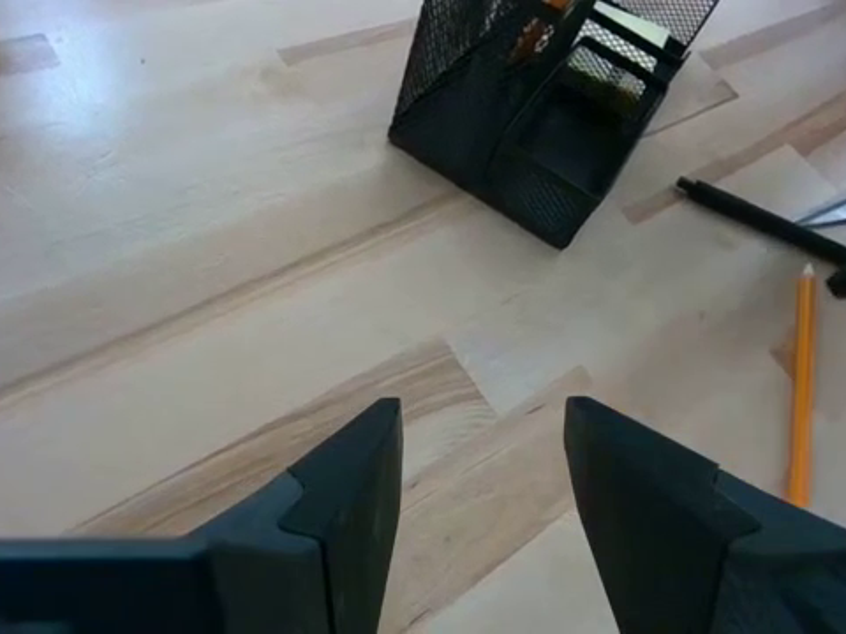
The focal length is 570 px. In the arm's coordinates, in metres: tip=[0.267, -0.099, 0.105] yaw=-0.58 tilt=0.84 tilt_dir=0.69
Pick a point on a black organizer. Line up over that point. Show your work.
Black organizer: at (489, 67)
Spot straight below the gripper: (366, 502)
Gap right in the image ≈ 0.058 m
Gap up in the image ≈ 0.238 m
Image right, in the arm's axes = (cos(yaw), sin(yaw)) = (cos(-0.58), sin(-0.58)) = (0.836, -0.548)
Image up, in the arm's axes = (-sin(yaw), cos(yaw)) = (0.548, 0.836)
Move = gap right · image right + gap up · image up = 0.058 · (0.836, -0.548) + 0.238 · (0.548, 0.836) = (0.179, 0.167) m
Goal = tip + move = (0.267, -0.099) + (0.179, 0.167) = (0.446, 0.068) m
Distance to move = √(0.179² + 0.167²) = 0.245 m
Lined up to begin with (within 0.02 m)? 0.245 ≥ 0.02, so no
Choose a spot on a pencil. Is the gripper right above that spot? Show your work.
Pencil: at (806, 284)
Spot straight below the gripper: (366, 502)
Gap right in the image ≈ 0.231 m
Gap up in the image ≈ 0.119 m
Image right, in the arm's axes = (cos(yaw), sin(yaw)) = (cos(-0.58), sin(-0.58)) = (0.836, -0.548)
Image up, in the arm's axes = (-sin(yaw), cos(yaw)) = (0.548, 0.836)
Move = gap right · image right + gap up · image up = 0.231 · (0.836, -0.548) + 0.119 · (0.548, 0.836) = (0.258, -0.027) m
Goal = tip + move = (0.267, -0.099) + (0.258, -0.027) = (0.525, -0.126) m
Distance to move = √(0.258² + (-0.027)²) = 0.259 m
Lined up (within 0.02 m)? 0.259 ≥ 0.02, so no
